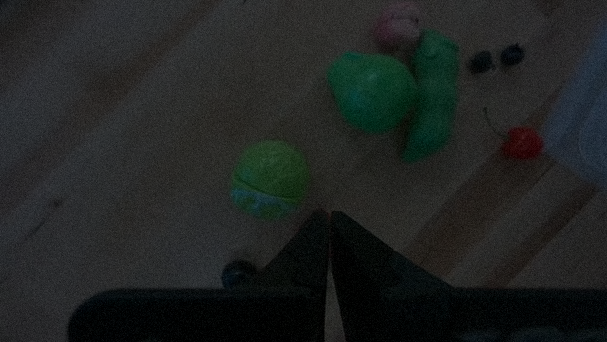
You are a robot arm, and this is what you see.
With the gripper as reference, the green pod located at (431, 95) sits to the right.
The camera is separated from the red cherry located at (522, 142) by 21.9 cm.
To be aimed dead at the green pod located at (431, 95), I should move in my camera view up.
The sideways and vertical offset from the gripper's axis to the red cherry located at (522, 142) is 14.5 cm right and 0.2 cm up.
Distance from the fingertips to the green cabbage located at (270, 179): 8.3 cm.
